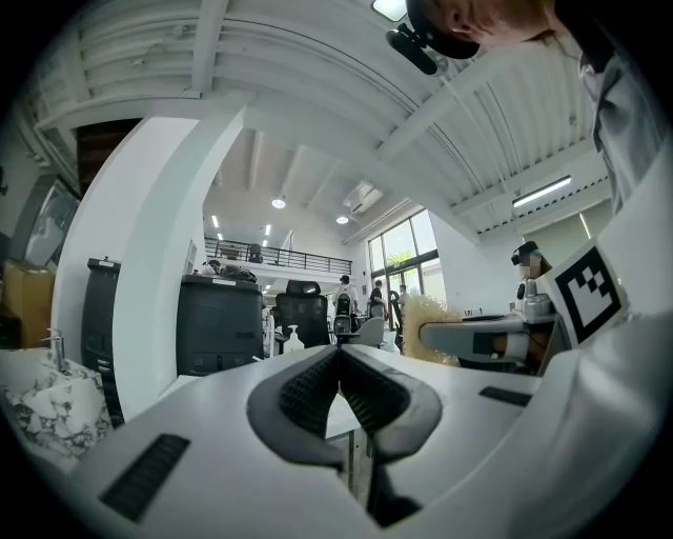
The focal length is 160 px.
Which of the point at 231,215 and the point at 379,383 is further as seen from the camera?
the point at 231,215

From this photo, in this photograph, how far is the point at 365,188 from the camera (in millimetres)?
5395

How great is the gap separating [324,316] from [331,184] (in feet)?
17.137

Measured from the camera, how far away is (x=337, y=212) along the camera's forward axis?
272.70 inches

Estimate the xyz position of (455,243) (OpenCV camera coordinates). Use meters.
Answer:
(3.404, -0.673, 3.863)

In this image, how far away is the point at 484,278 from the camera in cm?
314.4

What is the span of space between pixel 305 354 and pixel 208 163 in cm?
109.4

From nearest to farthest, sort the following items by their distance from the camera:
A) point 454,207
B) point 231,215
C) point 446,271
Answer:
1. point 454,207
2. point 446,271
3. point 231,215

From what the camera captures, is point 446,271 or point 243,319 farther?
point 446,271

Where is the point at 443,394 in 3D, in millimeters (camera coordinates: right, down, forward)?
(40, 47, 43)

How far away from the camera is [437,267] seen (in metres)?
4.571

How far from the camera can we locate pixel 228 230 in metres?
5.601

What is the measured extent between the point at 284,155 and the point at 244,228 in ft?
10.855

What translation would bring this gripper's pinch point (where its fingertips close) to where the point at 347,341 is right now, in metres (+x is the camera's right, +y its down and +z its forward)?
(0.088, 0.577, 1.156)

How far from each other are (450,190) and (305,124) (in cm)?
232.3

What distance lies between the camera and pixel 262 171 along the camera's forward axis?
476.7cm

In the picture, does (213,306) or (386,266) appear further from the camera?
(386,266)

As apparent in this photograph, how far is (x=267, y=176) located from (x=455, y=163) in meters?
5.647

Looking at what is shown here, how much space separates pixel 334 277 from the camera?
23.587 ft

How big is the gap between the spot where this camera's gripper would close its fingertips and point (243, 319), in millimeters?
961

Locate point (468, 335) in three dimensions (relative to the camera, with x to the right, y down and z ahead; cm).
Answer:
(11.0, 5.7, 10.4)

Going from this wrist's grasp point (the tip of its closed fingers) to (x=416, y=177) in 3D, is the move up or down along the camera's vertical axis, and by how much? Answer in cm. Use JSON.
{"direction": "up", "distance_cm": 128.0}

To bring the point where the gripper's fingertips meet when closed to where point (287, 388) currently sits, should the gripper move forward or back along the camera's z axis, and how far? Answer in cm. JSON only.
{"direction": "back", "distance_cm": 5.3}

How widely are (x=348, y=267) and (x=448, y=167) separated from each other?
6405 mm

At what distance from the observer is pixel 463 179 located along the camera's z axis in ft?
5.985

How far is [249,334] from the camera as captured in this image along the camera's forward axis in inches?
33.30

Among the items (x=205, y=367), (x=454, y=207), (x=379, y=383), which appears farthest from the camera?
(x=454, y=207)
